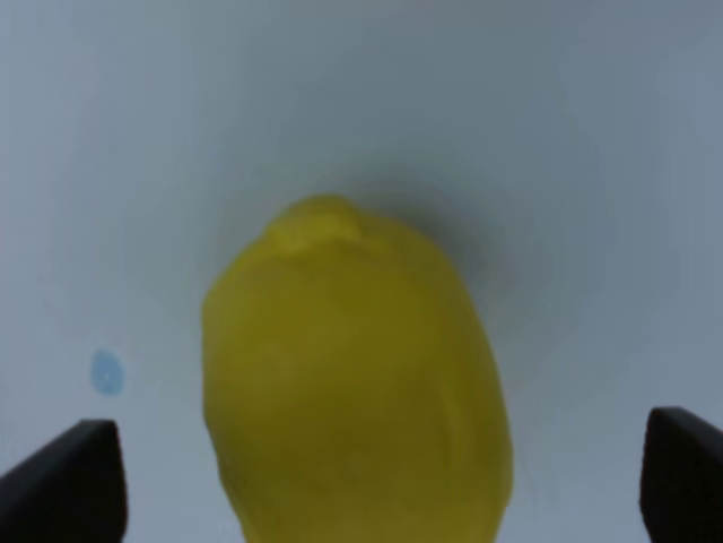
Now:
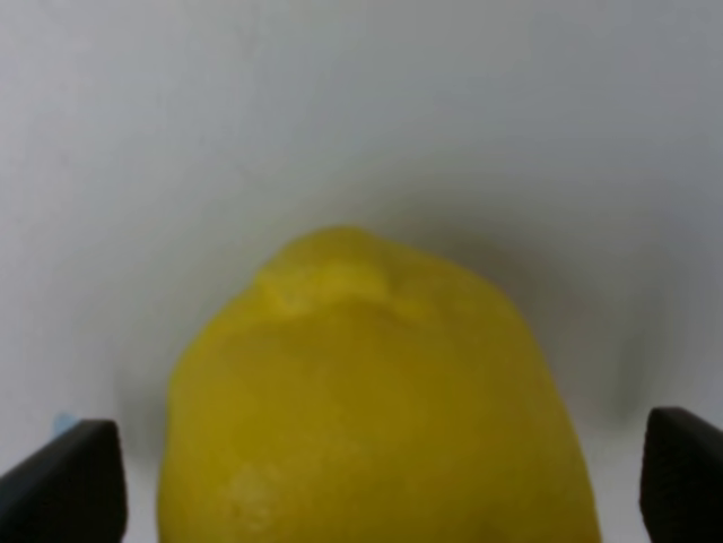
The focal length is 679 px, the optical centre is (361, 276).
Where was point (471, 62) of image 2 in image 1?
[407, 75]
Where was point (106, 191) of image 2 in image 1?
[127, 169]
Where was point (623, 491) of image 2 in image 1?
[530, 418]
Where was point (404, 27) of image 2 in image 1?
[357, 48]
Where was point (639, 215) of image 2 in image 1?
[534, 194]
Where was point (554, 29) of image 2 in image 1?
[467, 53]
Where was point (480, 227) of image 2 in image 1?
[415, 202]
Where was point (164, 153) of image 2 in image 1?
[173, 139]
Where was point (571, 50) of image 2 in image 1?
[479, 68]
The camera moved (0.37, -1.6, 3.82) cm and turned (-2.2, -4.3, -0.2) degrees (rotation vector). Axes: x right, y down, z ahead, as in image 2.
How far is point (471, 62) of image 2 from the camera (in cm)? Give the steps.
In image 1: (407, 75)
Lens distortion: small
Without the rotation = (407, 75) rotated by (2.2, 4.3, 0.2) degrees = (460, 45)
Disparity in y = 45 − 62 = -17 px
Pixels from centre = 45 − 276 = -231 px
Depth = (focal length × move down − pixels from centre × move ahead) ÷ disparity = (679 × (-1.6) − (-231) × 3.82) ÷ (-17) = (-1086.4 − (-882.42)) ÷ (-17) = -203.98 ÷ (-17) = 12.0 cm
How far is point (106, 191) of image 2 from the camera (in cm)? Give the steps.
In image 1: (127, 169)
Lens distortion: small
Without the rotation = (127, 169) rotated by (2.2, 4.3, 0.2) degrees = (182, 144)
Disparity in x = 182 − 106 = 76 px
Pixels from centre = 182 − 361 = -179 px
Depth = (focal length × move right − pixels from centre × move ahead) ÷ disparity = (679 × 0.37 − (-179) × 3.82) ÷ 76 = (251.23 − (-683.78)) ÷ 76 = 935.01 ÷ 76 = 12.3 cm
